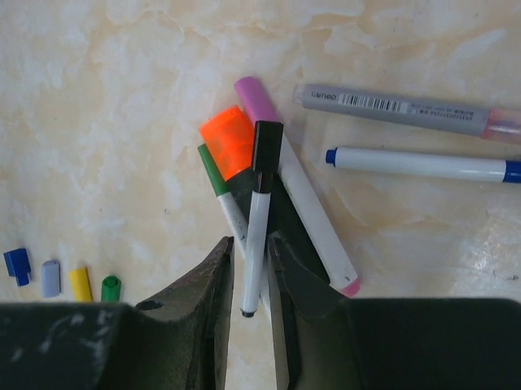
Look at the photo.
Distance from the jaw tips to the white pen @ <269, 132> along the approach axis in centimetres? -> 3.4 centimeters from the fingertips.
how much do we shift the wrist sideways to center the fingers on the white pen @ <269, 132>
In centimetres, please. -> 0.8 centimeters to the right or so.
